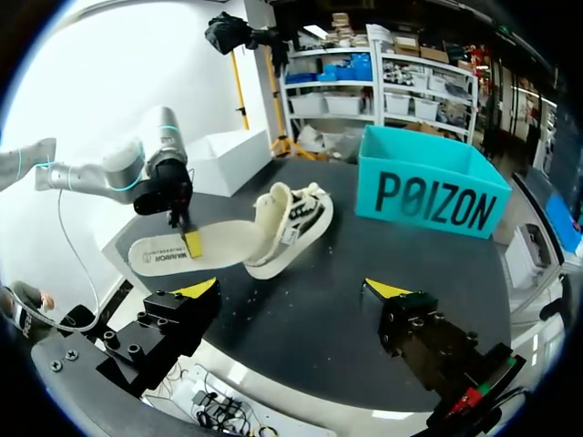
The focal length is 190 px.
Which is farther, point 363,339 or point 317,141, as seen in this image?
point 317,141

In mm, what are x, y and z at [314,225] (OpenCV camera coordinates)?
(45, 19, 401)

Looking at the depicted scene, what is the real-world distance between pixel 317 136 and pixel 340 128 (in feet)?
1.12

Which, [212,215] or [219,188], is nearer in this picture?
[212,215]

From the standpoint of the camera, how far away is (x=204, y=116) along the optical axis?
1581 millimetres

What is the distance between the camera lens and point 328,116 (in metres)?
2.14

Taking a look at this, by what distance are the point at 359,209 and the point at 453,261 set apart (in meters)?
0.26

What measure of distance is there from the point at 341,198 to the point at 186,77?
180.4 cm

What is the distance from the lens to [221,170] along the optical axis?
0.55 m

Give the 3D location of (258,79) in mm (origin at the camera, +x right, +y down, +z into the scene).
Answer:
(-428, -1675, 1903)

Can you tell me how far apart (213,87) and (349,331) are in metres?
2.18

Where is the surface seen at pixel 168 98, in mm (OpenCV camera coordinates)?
(-1064, -1008, 1166)

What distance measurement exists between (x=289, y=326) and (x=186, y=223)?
0.23m

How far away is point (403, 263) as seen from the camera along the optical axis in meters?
0.33

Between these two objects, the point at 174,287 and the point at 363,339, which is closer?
the point at 363,339

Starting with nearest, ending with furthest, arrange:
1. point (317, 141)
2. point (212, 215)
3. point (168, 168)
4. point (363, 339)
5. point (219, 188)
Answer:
point (363, 339) → point (168, 168) → point (212, 215) → point (219, 188) → point (317, 141)

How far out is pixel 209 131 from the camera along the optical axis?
1.70 metres

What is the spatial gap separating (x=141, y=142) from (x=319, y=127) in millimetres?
2539

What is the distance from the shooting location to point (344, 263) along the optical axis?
35.5 centimetres

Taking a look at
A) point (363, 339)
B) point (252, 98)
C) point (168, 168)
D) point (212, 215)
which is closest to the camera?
point (363, 339)

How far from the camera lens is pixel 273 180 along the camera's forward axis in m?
0.65

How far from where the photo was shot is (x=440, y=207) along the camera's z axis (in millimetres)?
334

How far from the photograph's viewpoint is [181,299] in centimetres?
7.0
